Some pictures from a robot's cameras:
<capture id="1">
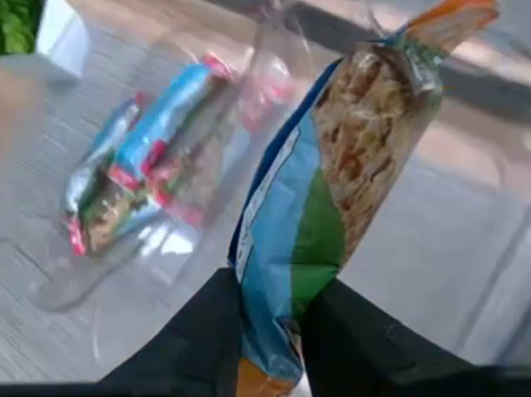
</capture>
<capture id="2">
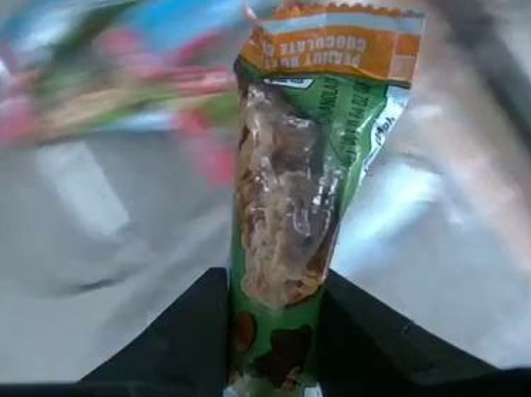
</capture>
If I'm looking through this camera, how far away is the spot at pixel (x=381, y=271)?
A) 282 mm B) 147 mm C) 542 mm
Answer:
A)
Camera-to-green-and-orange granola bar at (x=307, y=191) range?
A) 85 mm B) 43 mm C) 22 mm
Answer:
A)
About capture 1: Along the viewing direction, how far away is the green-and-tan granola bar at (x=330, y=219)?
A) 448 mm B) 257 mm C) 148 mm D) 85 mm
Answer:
D)
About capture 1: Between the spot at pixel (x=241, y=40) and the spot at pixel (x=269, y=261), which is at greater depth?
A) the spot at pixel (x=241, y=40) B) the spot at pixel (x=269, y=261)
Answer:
A)
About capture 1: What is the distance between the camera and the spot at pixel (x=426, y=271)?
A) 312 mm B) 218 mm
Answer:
A)
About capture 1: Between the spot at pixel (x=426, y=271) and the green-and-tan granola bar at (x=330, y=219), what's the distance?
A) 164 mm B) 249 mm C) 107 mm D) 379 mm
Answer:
B)
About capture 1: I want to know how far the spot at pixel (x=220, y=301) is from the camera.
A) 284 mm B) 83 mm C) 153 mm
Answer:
B)
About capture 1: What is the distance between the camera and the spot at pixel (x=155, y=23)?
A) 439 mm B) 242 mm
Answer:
A)
